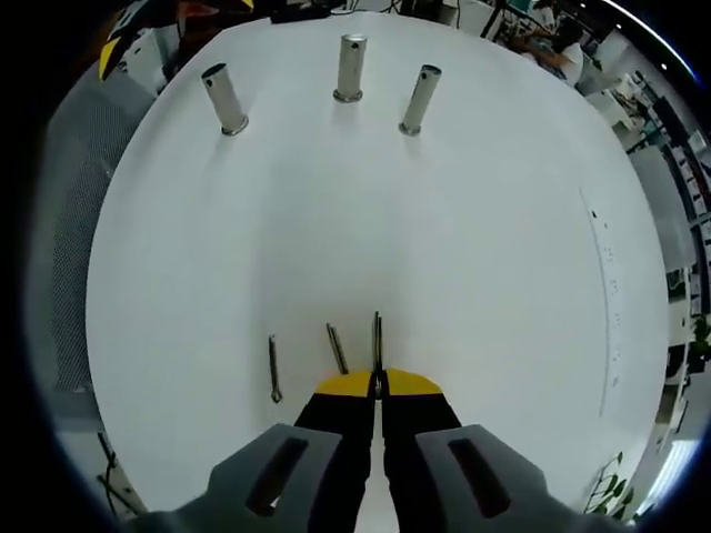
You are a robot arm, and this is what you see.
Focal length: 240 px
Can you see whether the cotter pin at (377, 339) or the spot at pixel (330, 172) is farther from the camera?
The spot at pixel (330, 172).

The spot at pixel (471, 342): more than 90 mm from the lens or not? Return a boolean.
True

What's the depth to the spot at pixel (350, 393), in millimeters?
85 mm.

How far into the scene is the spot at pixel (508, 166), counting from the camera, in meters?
0.178 m.

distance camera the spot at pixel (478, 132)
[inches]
7.2 in.

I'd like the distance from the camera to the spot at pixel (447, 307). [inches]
5.5 in.

